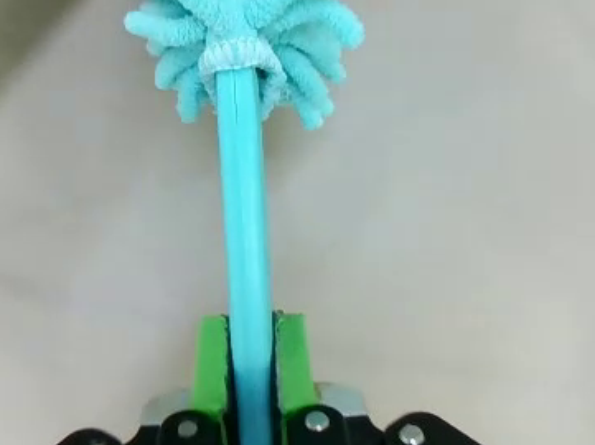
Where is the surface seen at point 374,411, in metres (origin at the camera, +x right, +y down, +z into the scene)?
(0.042, 0.097, 0.298)

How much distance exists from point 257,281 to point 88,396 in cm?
20.0

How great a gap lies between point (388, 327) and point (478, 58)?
0.149 metres

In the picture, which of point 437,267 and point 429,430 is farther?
point 437,267

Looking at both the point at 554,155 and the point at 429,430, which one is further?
the point at 554,155

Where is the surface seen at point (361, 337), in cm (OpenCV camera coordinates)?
(3.3, 5.8, 29.9)

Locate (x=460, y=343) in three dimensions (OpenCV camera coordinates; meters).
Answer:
(0.086, 0.063, 0.302)

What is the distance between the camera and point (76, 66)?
29.2 centimetres

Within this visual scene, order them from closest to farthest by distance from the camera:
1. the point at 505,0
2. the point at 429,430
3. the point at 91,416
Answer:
the point at 429,430 < the point at 91,416 < the point at 505,0

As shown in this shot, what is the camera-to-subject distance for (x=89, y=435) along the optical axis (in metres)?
0.101

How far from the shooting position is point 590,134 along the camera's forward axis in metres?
0.310

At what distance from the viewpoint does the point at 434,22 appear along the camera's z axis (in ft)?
1.000

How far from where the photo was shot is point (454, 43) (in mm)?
305

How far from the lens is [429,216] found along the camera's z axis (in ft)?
0.991

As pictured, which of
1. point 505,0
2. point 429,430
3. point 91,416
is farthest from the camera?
point 505,0

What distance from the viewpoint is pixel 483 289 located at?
303mm

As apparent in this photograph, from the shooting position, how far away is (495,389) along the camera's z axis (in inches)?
11.92

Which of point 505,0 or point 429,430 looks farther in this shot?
point 505,0

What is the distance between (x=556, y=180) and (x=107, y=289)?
0.800 feet

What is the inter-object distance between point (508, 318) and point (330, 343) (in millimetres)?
96

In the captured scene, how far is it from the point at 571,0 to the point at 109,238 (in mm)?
292

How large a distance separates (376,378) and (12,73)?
0.824ft

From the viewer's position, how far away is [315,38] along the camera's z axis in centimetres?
14.5
